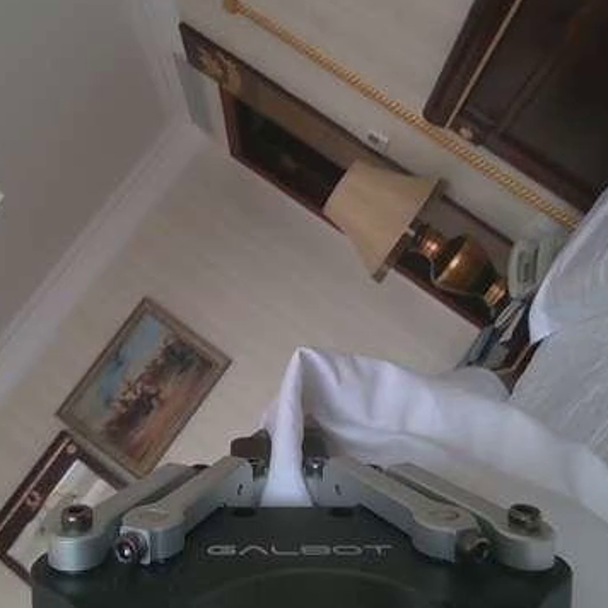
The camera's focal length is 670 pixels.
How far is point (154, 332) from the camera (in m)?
3.691
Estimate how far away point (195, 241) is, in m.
3.782
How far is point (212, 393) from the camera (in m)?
3.621
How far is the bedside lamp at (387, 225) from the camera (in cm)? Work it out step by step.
Actual span ≈ 57.5 cm
Edges: (323, 209), (482, 250)
Span in the image = √((482 − 323)² + (250 − 209)²) = 164 px
Distance from the camera = focal length × actual span / span in the image = 670 × 57.5 / 164 = 234.9 cm
